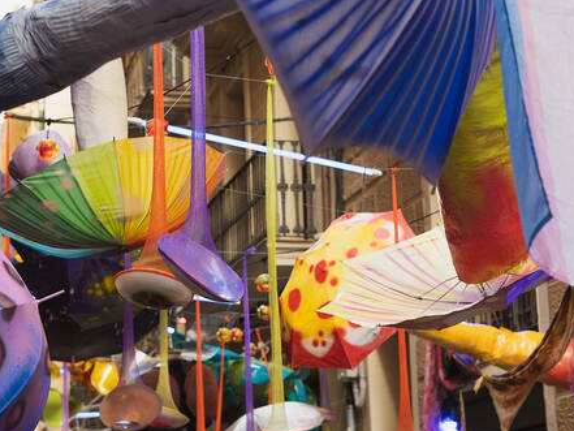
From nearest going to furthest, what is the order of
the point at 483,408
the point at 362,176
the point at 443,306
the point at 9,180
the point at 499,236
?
the point at 499,236
the point at 443,306
the point at 9,180
the point at 483,408
the point at 362,176

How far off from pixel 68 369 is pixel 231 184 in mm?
5396

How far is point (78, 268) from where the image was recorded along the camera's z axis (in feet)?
24.2

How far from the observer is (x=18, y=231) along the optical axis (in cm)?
660

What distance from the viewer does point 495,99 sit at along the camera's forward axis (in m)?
4.43

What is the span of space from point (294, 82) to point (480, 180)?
4.30 ft

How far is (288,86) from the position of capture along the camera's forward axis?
3414mm

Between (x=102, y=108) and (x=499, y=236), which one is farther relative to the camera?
(x=102, y=108)

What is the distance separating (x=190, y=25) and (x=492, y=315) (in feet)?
29.6

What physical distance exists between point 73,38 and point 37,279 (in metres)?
4.21

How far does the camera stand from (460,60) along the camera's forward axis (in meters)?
3.89

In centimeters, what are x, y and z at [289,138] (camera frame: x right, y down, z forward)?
(3, -97, 1672)

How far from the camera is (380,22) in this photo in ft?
11.8

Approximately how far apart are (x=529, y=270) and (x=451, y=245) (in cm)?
104

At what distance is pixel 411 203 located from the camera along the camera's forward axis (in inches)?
531

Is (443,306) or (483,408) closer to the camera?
(443,306)

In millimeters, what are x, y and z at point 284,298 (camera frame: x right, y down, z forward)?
(-17, 554, 8833)

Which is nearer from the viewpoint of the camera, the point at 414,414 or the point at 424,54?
the point at 424,54

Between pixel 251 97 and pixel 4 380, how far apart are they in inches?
574

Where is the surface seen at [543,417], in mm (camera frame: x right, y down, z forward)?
(2168, 1705, 11256)

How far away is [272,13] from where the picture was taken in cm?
334

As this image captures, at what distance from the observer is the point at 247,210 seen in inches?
640

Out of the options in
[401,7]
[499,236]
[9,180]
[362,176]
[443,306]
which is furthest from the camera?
[362,176]
